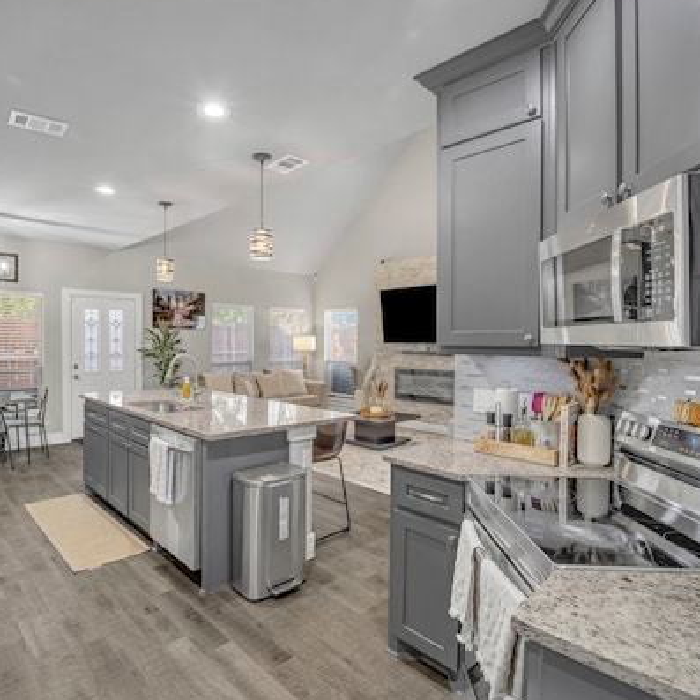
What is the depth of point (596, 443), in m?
1.976
